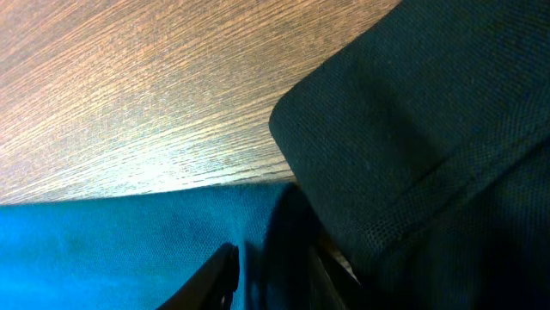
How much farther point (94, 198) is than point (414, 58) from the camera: 7.9 centimeters.
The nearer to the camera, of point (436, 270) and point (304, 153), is point (436, 270).
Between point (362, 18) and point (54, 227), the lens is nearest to point (362, 18).
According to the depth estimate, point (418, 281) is 7.9 centimeters from the camera.
